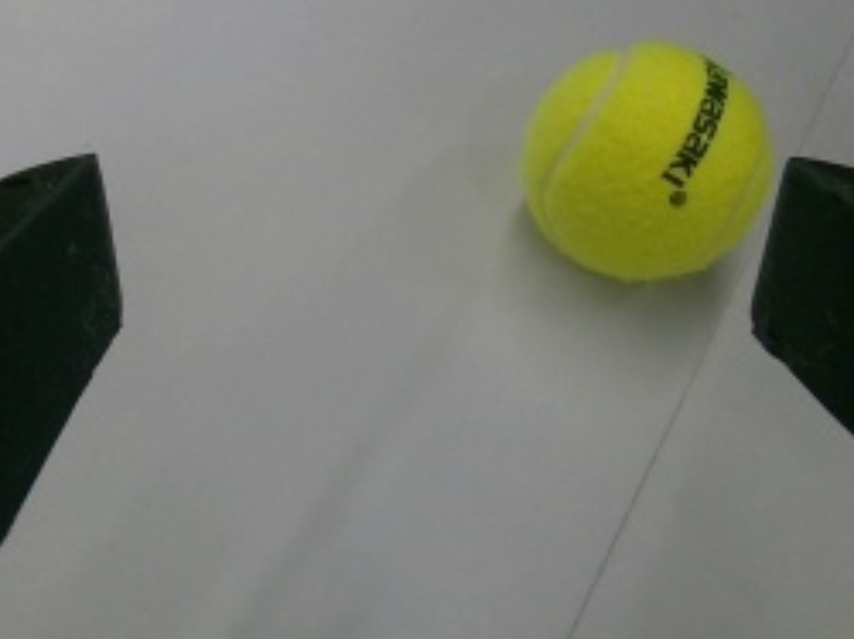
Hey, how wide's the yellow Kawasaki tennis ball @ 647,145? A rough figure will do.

63 millimeters.

